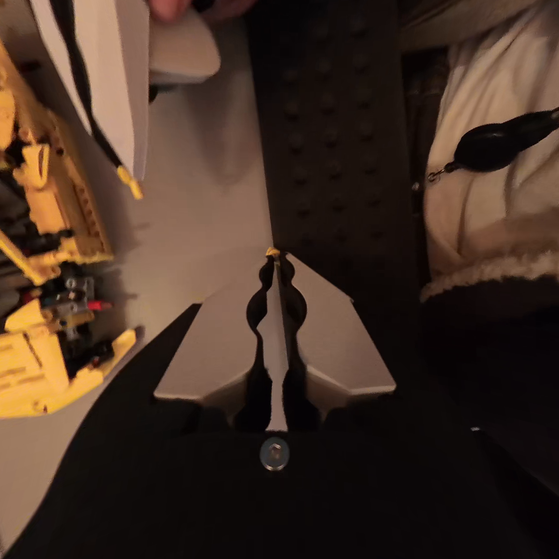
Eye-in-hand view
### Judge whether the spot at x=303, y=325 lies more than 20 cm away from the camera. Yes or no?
No

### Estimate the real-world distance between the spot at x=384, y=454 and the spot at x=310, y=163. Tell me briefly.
roughly 16.6 cm

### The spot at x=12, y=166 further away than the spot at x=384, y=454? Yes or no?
Yes

